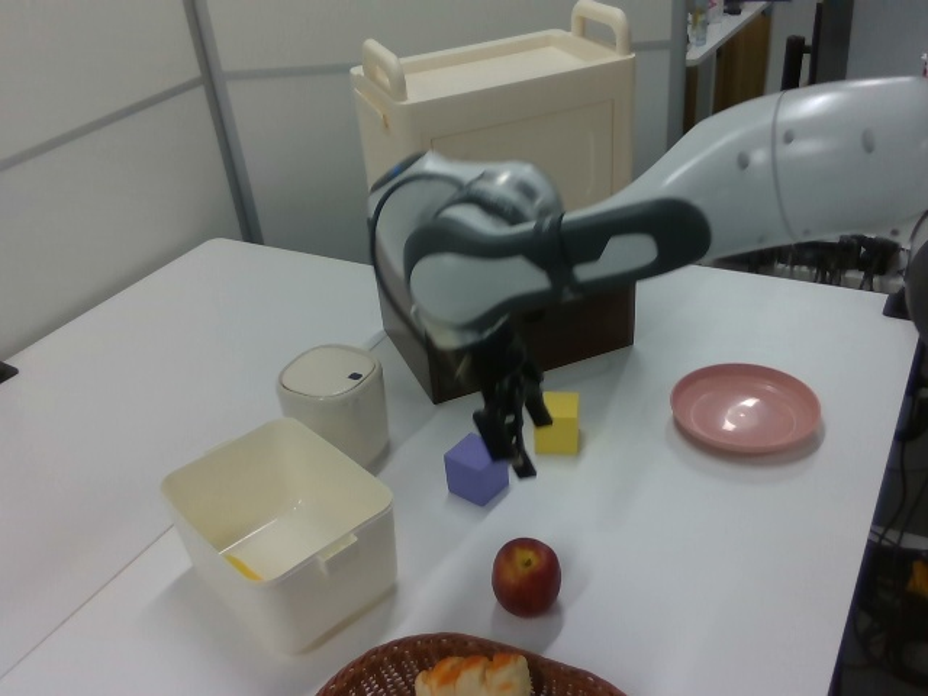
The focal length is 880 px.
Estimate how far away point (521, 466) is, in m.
0.923
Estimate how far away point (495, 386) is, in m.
0.901
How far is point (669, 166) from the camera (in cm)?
65.6
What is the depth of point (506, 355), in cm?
89.3
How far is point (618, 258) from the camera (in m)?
0.665
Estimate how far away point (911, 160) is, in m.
0.579
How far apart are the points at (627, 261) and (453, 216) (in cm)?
15.5
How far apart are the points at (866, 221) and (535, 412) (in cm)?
46.6
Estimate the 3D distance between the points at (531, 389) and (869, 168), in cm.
46.1
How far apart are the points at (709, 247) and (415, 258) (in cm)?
23.4
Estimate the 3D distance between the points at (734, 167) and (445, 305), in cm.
24.8
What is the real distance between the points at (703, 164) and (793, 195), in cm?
6.7
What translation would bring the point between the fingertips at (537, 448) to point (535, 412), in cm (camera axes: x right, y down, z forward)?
0.1, -3.8, 2.8
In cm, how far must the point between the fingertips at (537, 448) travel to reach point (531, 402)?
5.5
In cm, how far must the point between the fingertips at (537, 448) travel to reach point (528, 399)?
5.8
